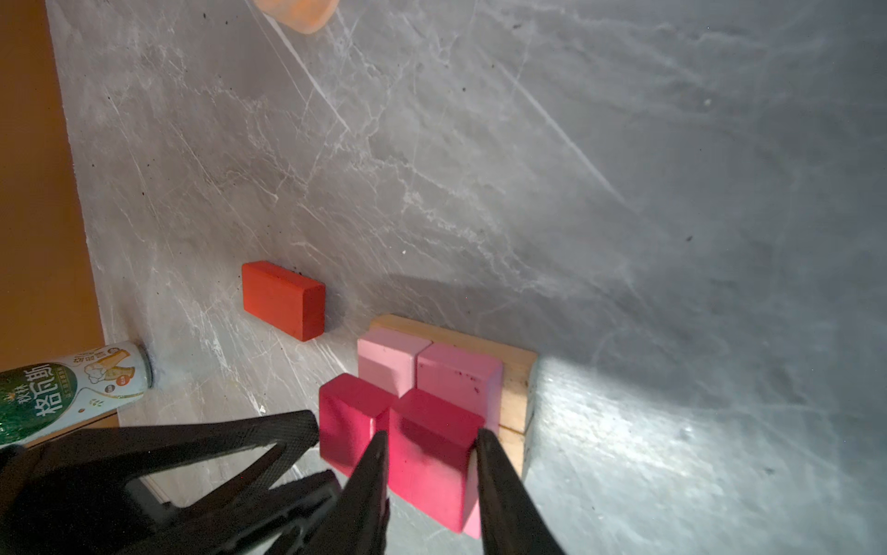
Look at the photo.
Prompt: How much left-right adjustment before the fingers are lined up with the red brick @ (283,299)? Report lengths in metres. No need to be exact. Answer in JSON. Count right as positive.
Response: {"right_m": -0.08}

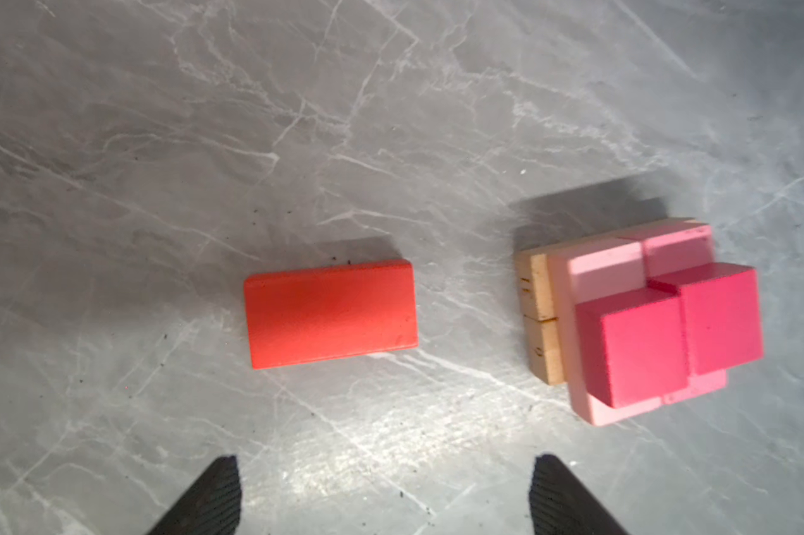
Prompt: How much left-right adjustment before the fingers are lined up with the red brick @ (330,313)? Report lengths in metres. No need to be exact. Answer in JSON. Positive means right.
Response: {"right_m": -0.02}

